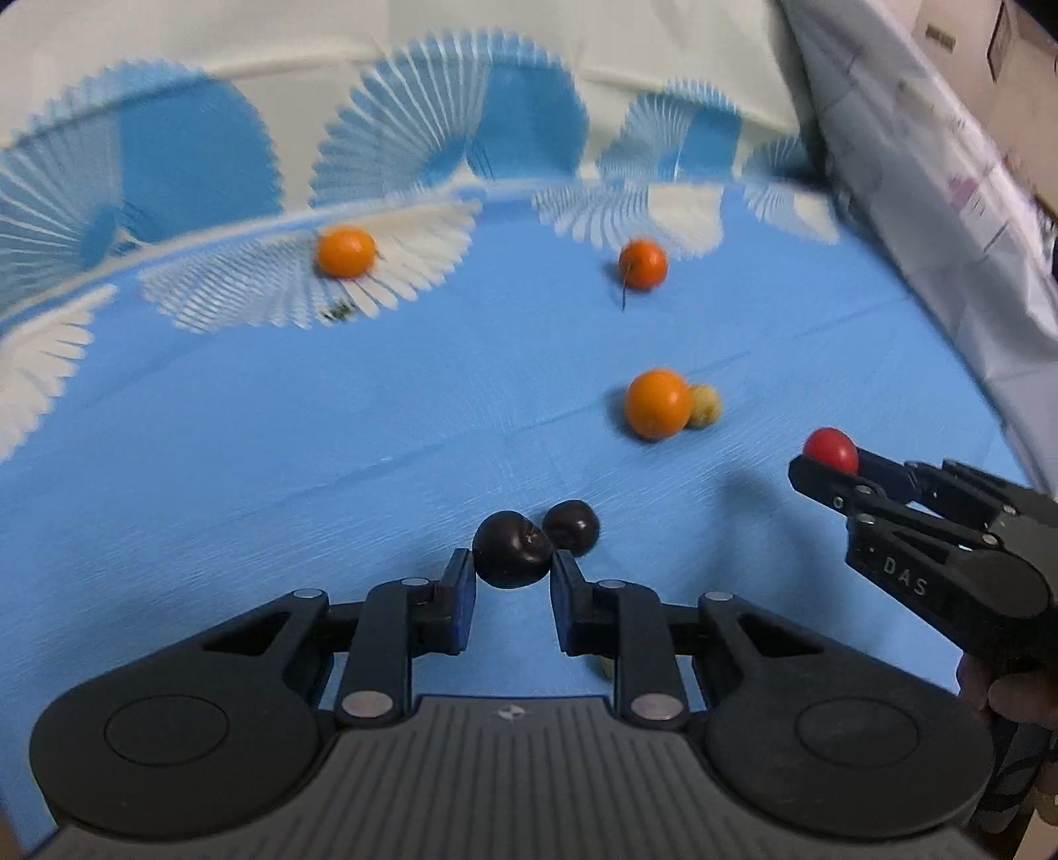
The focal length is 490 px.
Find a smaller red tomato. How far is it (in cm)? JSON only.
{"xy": [828, 446], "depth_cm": 20.9}
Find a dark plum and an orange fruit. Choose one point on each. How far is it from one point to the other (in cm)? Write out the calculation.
Dark plum: at (512, 550), depth ≈ 14.6 cm
Orange fruit: at (659, 404), depth ≈ 25.5 cm
Difference in the image plane ≈ 9.4 cm
Depth difference = 25.5 - 14.6 = 10.9 cm
Total distance = √(difference in the image plane² + depth difference²) = √(9.4² + 10.9²) = 14.4 cm
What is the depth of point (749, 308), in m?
0.371
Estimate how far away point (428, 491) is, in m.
0.227
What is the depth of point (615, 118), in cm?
42.7
